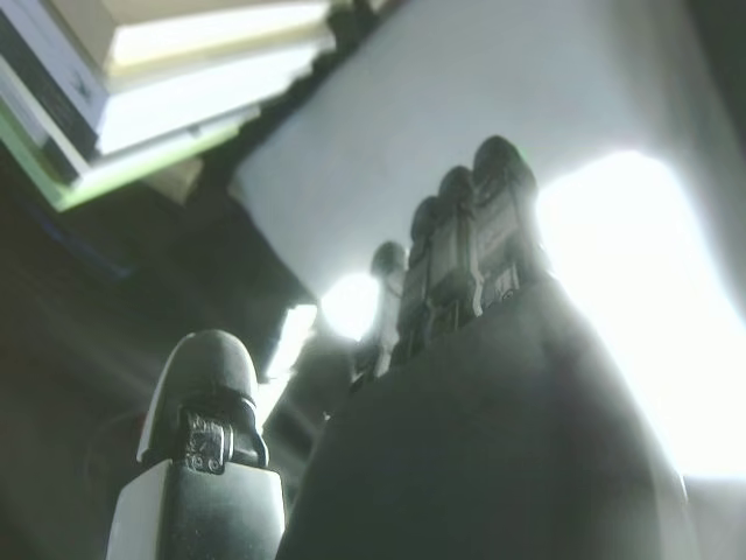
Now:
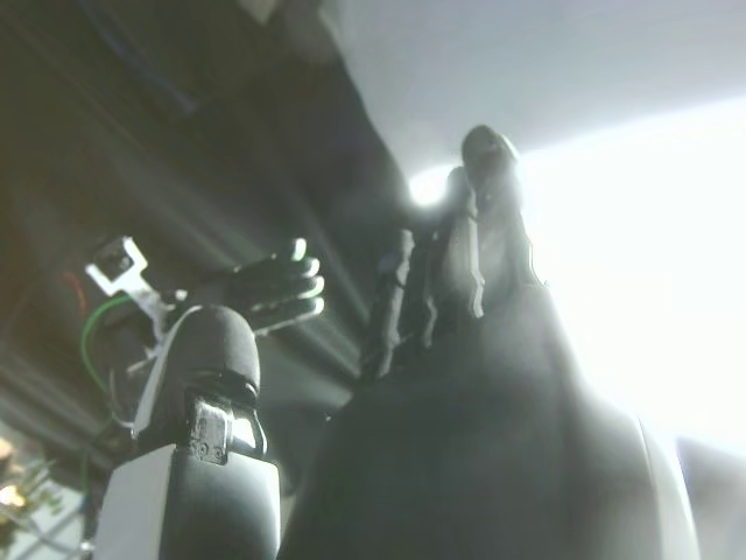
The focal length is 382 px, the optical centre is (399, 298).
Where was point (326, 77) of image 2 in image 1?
[239, 235]
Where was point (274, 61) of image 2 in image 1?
[193, 229]
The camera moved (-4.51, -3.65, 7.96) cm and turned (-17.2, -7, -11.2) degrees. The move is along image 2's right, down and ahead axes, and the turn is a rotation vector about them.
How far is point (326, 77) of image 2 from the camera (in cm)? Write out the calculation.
Match in image 1: (239, 235)
Lens distortion: small
Corrected for the turn = (239, 235) rotated by (17.2, 7, 11.2) degrees = (305, 84)
Shift in x = 305 - 326 = -21 px
Pixels from centre = 305 - 399 = -94 px
Depth = (focal length × move right - pixels from centre × move ahead) / shift = (382 × (-4.51) - (-94) × 7.96) / (-21) = (-1722.82 - (-748.24)) / (-21) = -974.58 / (-21) = 46.4 cm
